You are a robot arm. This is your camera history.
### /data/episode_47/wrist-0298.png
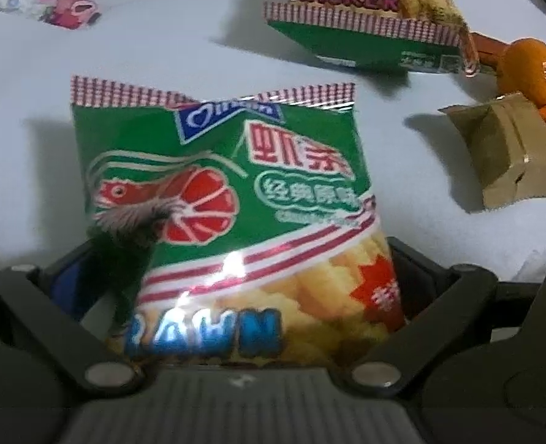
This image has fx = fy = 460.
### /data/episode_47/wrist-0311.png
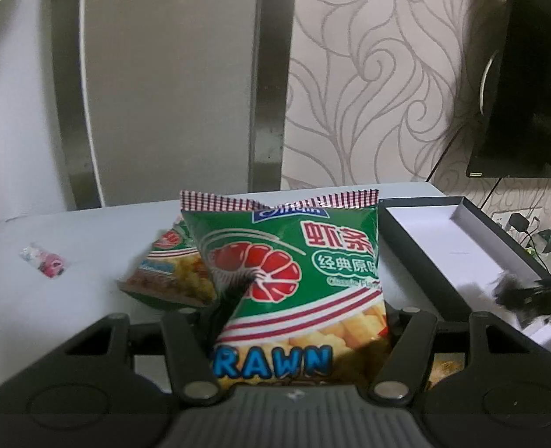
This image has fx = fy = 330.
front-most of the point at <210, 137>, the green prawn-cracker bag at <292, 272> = The green prawn-cracker bag at <292, 272>.
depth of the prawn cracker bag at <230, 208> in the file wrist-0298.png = 9.8cm.
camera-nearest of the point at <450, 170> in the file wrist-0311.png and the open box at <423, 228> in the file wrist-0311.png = The open box at <423, 228> in the file wrist-0311.png.
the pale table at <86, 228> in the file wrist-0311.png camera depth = 40.3cm.
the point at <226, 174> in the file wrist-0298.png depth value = 10.3cm.
